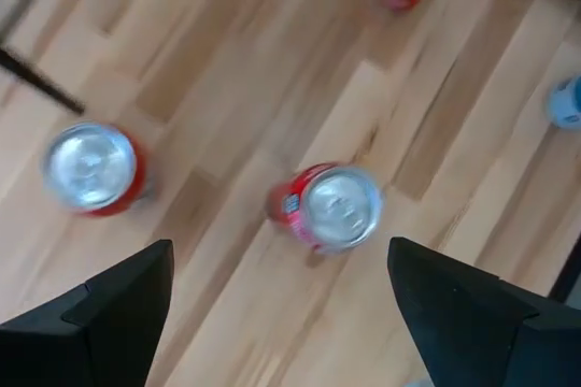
Measured along the approach axis, the fingertips are short of the red cola can near x=325, y=204 by one hundred twenty-two millimetres.
The side of the gripper that the red cola can near x=325, y=204 is on is the right.
